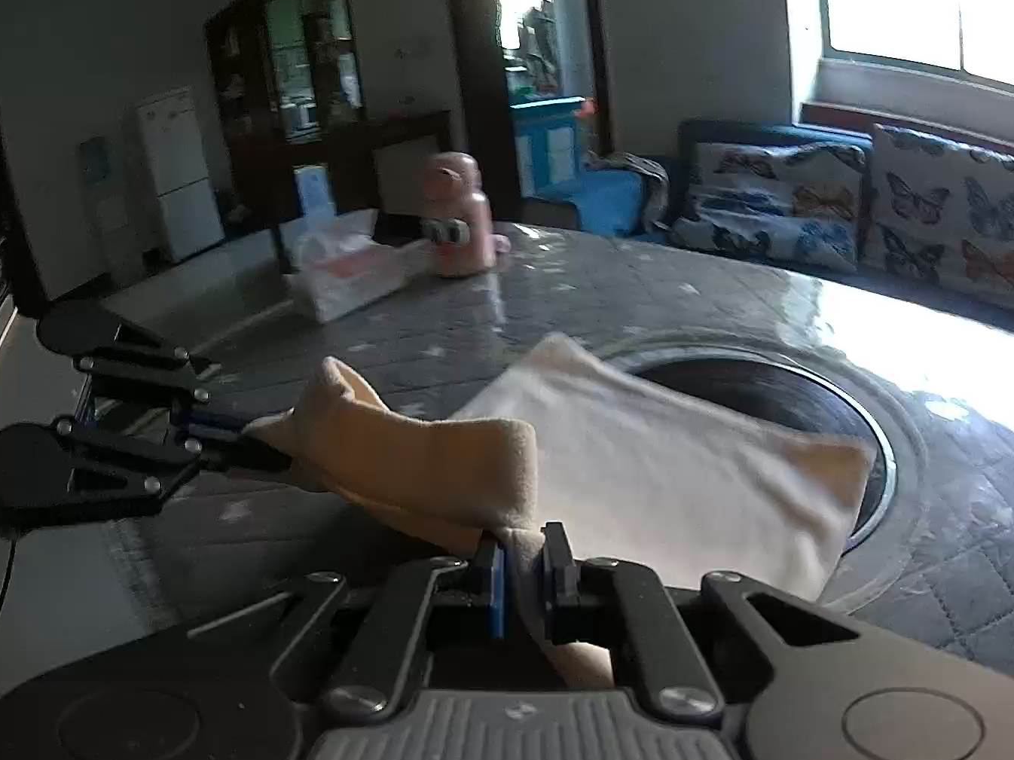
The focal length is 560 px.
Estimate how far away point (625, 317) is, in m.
0.554
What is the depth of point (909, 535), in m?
0.278
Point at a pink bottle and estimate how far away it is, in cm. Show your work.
Pixel: (459, 234)
Opposite edges: (423, 222), (489, 205)
Size in the image = sqrt((489 - 423)^2 + (222 - 205)^2) = 68 px
Physical size: about 8.4 cm
Depth = focal length * physical size / size in the image = 560 * 8.4 / 68 = 69.2 cm
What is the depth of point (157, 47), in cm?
335.5
